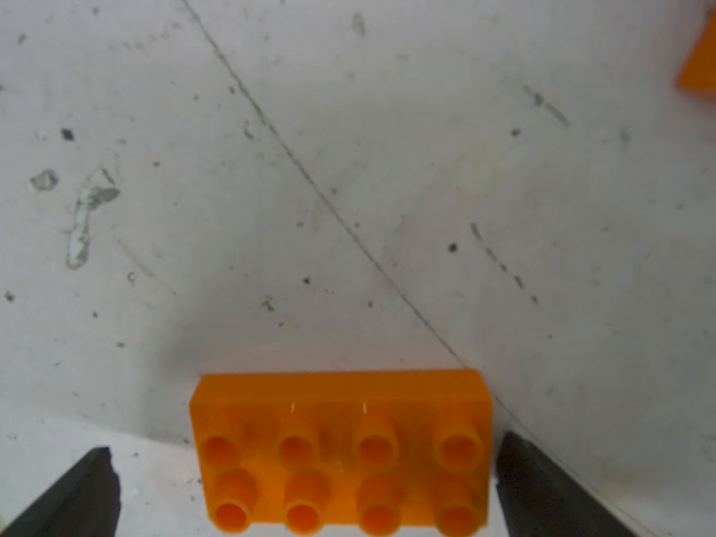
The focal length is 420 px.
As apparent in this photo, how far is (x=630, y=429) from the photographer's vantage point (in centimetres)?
10.5

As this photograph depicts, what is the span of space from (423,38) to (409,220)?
3.2 centimetres

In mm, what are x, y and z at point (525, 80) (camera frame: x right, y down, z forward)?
(30, -32, 78)

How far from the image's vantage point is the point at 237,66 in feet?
0.247

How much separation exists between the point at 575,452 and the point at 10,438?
0.462ft

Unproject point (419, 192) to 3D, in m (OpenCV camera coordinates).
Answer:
(0.012, -0.015, 0.085)

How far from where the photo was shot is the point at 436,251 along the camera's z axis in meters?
0.089

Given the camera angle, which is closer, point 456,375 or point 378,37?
point 378,37

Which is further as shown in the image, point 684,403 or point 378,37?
point 684,403

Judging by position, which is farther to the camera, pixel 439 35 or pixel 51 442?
pixel 51 442

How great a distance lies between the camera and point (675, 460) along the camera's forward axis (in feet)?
0.353

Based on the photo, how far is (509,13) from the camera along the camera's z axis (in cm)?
7.4

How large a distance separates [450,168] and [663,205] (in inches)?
1.60

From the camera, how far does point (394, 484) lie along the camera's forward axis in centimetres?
9.5

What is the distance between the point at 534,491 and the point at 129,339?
0.091 meters

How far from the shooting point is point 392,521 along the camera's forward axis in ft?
0.309

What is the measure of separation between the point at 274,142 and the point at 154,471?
0.281 ft

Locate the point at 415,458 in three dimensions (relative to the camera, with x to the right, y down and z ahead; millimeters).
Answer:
(11, 36, 93)

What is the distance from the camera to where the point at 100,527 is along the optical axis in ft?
0.286

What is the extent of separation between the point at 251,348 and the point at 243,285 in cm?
1.5

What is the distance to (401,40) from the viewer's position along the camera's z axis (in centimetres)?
7.5
